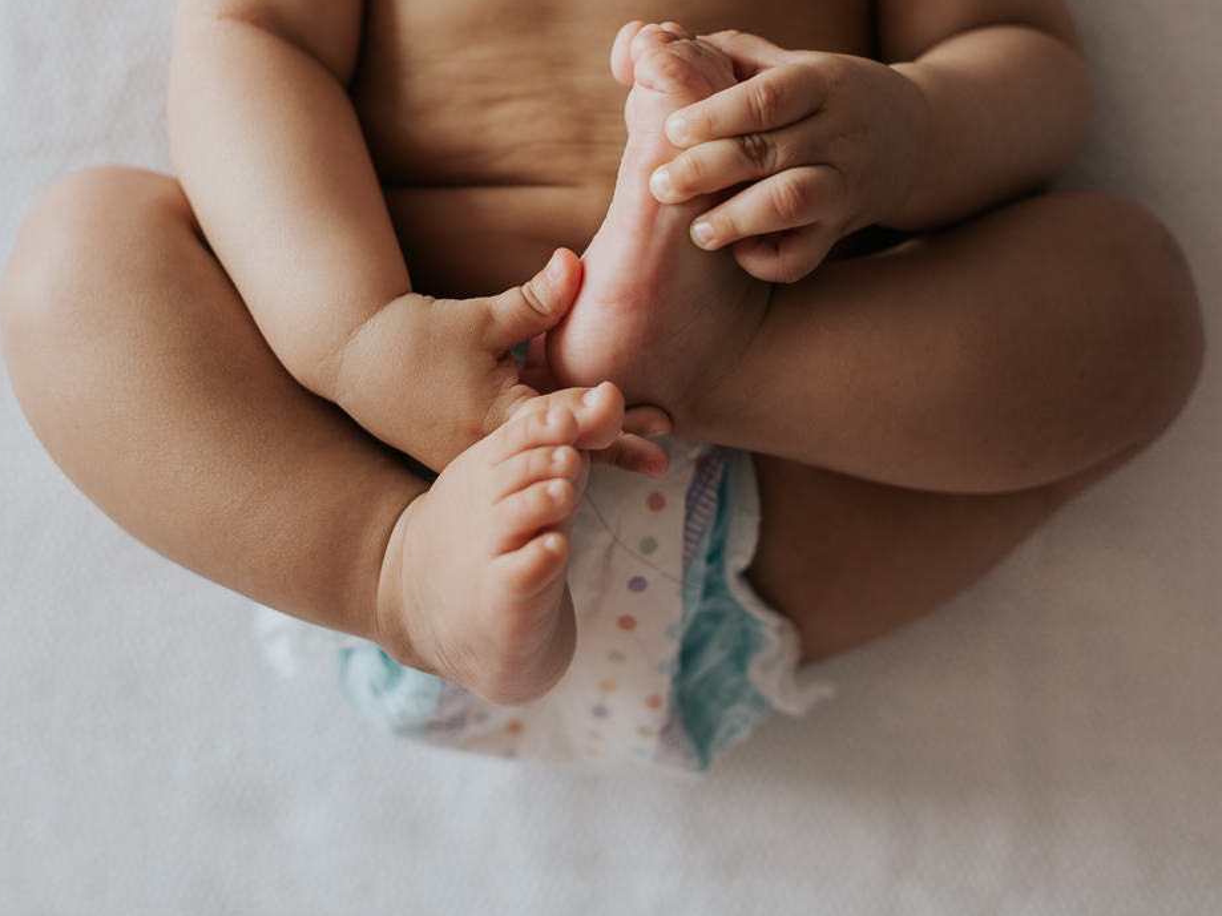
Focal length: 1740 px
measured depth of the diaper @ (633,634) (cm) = 50
